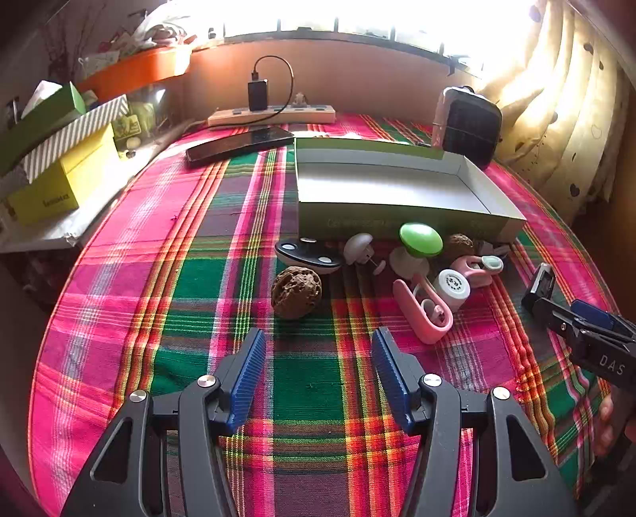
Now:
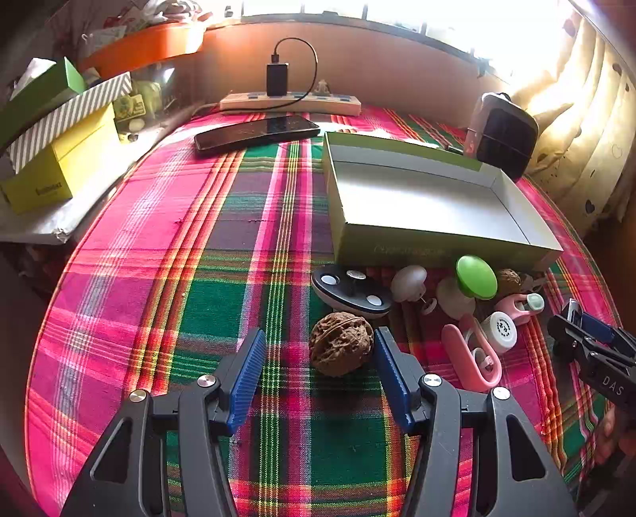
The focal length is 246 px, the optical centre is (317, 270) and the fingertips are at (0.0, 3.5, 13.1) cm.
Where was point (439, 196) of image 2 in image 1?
[400, 183]
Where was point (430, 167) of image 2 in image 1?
[395, 160]
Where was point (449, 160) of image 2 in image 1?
[413, 152]
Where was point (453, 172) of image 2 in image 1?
[418, 163]
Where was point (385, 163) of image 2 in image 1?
[352, 161]
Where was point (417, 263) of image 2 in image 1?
[366, 232]
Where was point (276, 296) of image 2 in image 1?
[249, 266]
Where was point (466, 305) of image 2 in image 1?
[417, 266]
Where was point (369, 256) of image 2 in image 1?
[324, 229]
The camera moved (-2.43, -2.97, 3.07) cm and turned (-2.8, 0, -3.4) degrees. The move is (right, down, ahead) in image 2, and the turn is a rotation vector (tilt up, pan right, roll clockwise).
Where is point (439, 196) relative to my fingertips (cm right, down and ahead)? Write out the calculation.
In image 1: (400, 183)
Lens distortion: too large to triangulate
Depth ≈ 22.6 cm
Right of the camera ≈ 12.7 cm
Down from the camera ≈ -7.7 cm
Offset = (right, down, depth) - fingertips = (12.7, -7.7, 22.6) - (0.0, 3.5, 13.1) = (12.7, -11.2, 9.5) cm
Would the fingertips close on that exact spot? no
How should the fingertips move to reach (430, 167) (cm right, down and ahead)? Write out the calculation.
In image 1: (395, 160)
Lens distortion: too large to triangulate
Depth ≈ 24.6 cm
Right of the camera ≈ 13.1 cm
Down from the camera ≈ -12.0 cm
Offset = (right, down, depth) - fingertips = (13.1, -12.0, 24.6) - (0.0, 3.5, 13.1) = (13.1, -15.5, 11.5) cm
Would the fingertips close on that exact spot? no
